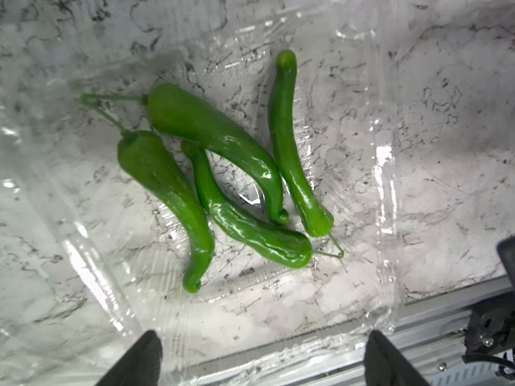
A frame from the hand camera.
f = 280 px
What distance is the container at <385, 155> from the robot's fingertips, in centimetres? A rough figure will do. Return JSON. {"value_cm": 14}
